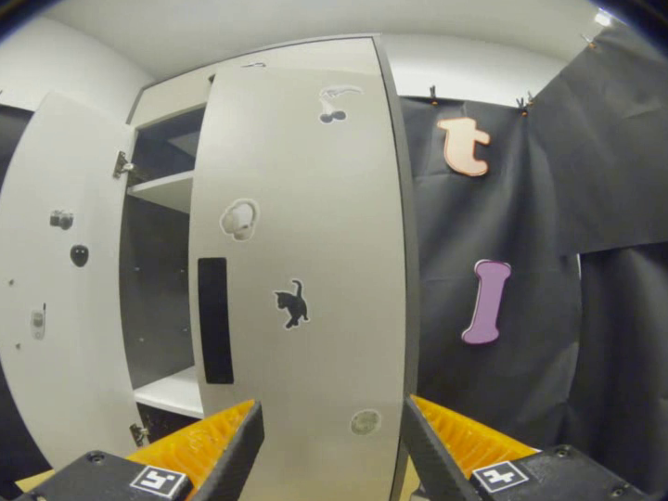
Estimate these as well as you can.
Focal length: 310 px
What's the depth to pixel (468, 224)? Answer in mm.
900 mm.
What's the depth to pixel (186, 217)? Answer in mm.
680 mm.
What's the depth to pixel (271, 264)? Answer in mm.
363 mm.
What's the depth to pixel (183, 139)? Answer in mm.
595 mm.
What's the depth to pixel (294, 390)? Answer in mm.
345 mm.
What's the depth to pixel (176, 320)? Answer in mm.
602 mm.
